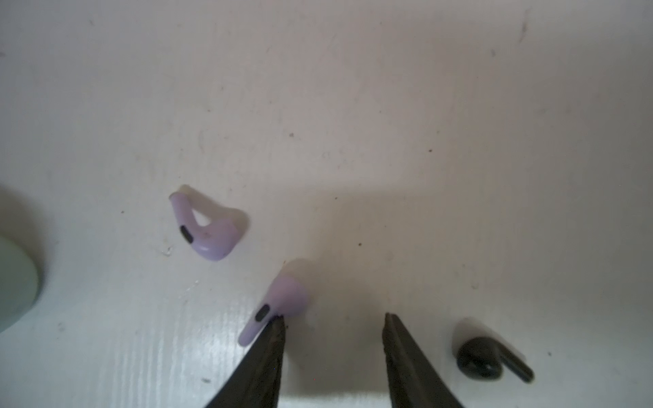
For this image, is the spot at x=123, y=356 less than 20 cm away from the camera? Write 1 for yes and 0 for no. 1
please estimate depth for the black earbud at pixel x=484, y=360 9.2 cm.
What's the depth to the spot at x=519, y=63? 10.5 cm.
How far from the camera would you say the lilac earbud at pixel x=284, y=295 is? 9.9 cm.
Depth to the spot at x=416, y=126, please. 10.2 cm.
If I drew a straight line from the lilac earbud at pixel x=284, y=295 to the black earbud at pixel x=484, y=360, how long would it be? 8.5 cm.
